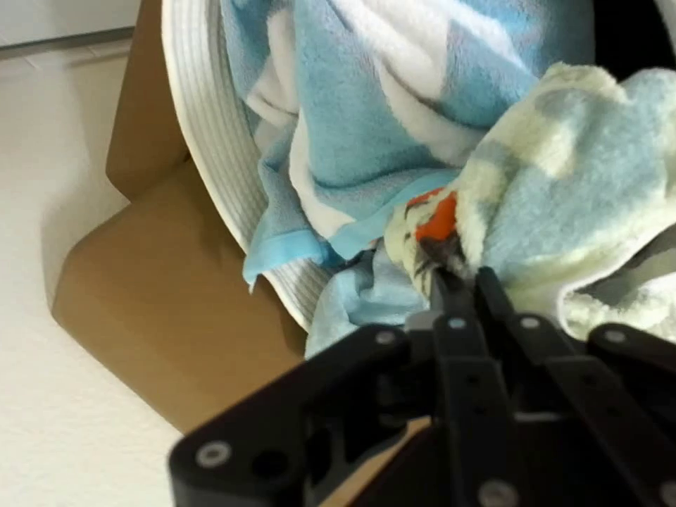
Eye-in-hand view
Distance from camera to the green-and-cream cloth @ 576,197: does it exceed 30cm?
No
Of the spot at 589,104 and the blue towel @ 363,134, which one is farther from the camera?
The blue towel @ 363,134
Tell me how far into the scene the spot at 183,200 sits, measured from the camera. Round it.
55cm
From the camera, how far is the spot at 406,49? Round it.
30cm
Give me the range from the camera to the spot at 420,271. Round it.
17cm
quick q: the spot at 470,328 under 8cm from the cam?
No
